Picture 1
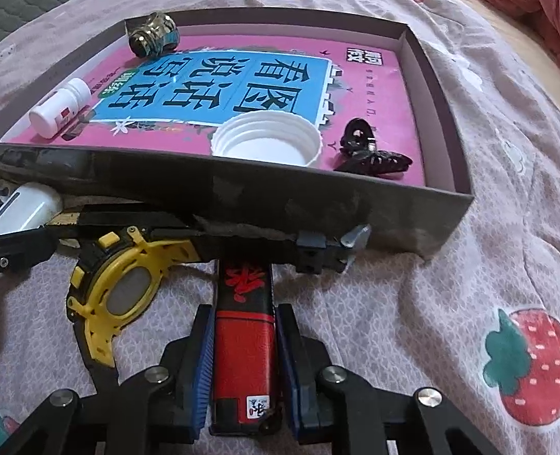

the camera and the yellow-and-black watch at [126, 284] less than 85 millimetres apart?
no

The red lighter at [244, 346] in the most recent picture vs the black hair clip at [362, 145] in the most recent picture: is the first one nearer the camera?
yes

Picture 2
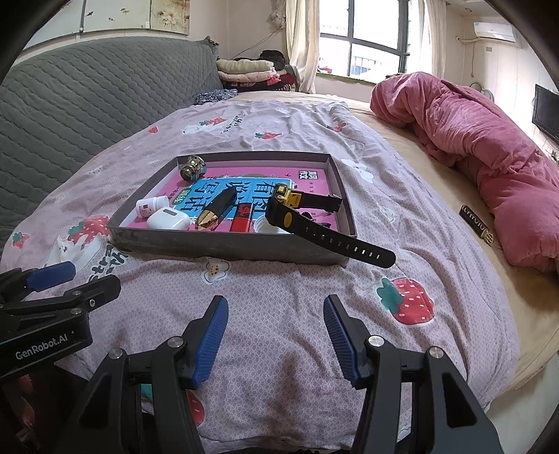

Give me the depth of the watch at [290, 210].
187 millimetres

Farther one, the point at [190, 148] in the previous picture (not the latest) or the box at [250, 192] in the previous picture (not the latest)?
the point at [190, 148] in the previous picture (not the latest)

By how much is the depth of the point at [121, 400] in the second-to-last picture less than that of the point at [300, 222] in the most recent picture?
123 millimetres

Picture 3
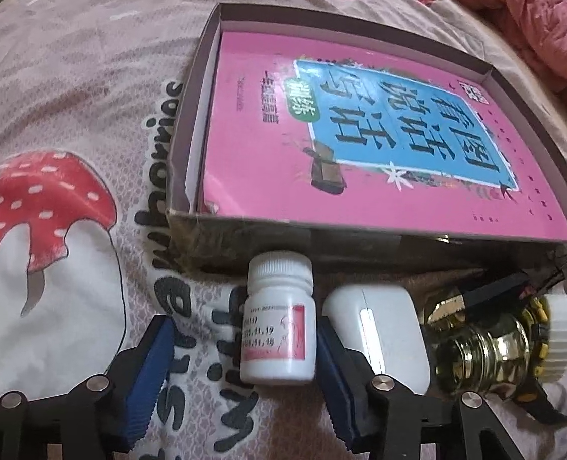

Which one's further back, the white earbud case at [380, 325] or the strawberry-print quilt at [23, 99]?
the strawberry-print quilt

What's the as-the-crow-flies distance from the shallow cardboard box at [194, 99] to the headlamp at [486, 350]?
181 millimetres

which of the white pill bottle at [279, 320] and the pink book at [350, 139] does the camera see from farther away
the pink book

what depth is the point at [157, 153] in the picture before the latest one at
464 millimetres

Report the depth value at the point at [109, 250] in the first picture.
101 millimetres

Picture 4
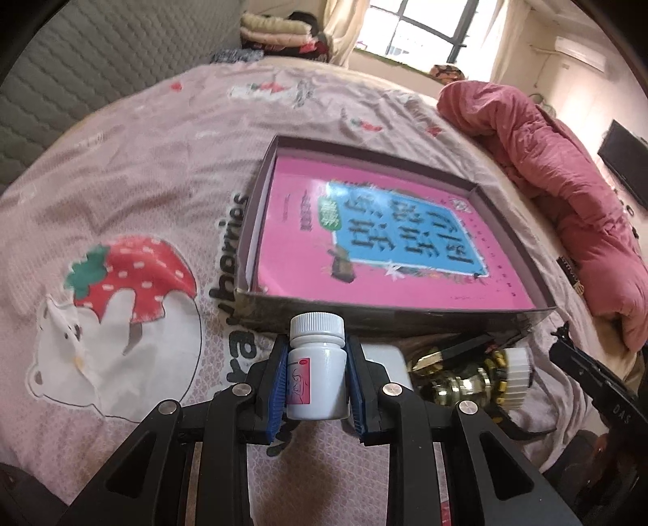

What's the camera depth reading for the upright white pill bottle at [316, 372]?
95 millimetres

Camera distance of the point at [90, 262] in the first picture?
98 millimetres

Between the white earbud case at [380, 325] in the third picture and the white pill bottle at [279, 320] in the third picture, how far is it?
45 millimetres

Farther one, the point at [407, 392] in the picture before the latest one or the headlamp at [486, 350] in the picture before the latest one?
the headlamp at [486, 350] in the picture before the latest one

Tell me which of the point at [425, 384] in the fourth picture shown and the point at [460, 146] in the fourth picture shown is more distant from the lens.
the point at [460, 146] in the fourth picture shown

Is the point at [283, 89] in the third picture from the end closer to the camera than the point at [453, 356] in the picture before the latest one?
no

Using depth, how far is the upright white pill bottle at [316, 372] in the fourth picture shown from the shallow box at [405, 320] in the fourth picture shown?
74 millimetres

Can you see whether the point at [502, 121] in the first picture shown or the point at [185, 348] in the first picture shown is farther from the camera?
the point at [502, 121] in the first picture shown

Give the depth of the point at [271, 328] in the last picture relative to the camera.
145 millimetres

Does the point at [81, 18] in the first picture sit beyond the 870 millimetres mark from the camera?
no

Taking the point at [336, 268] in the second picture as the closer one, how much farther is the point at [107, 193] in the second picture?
110 millimetres

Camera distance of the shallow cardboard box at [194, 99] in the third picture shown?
146 millimetres

